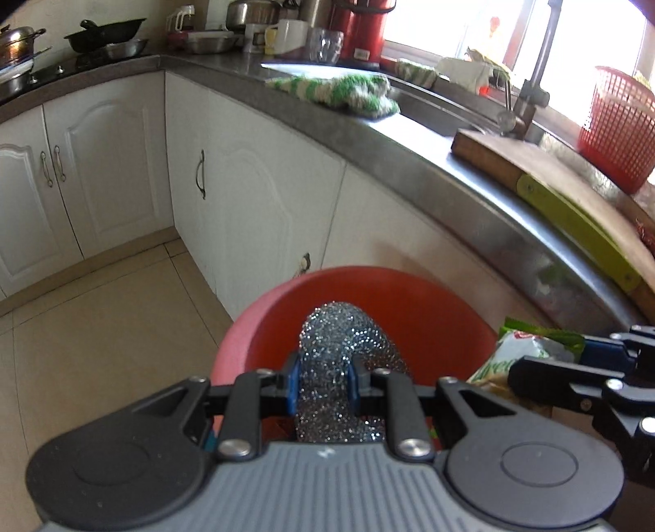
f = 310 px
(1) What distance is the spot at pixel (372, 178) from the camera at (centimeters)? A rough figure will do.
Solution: It's roughly 27 cm from the lens.
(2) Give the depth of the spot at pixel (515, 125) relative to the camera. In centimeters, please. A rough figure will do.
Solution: About 41 cm from the camera.
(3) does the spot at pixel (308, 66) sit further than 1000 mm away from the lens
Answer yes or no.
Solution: no
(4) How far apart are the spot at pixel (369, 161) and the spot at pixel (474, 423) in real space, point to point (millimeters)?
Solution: My estimate is 222 mm.
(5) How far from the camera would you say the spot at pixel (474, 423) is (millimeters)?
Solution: 65 mm.
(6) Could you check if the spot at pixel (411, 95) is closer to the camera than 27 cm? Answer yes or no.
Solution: no
